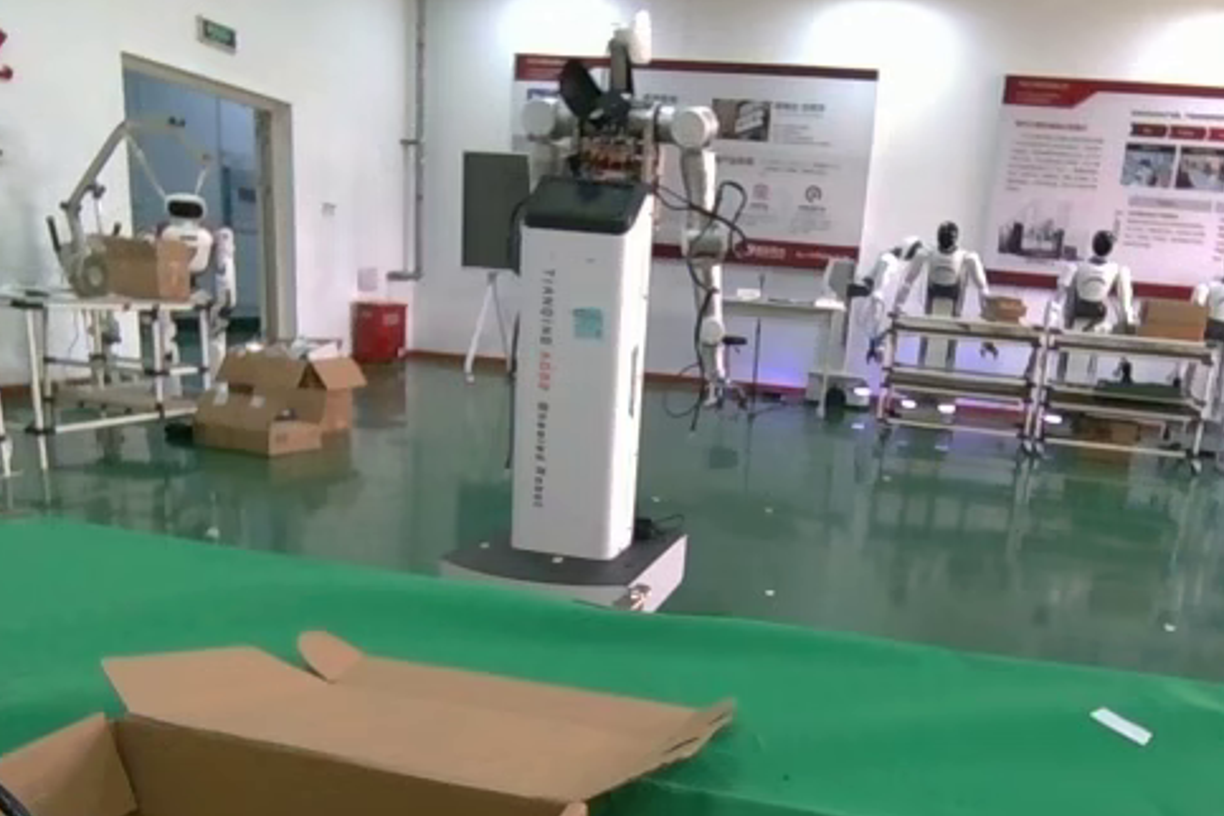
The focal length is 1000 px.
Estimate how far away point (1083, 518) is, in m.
4.50
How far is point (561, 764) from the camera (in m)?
0.53
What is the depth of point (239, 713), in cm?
53.0
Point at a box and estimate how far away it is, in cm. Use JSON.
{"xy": [257, 424], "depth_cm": 462.7}
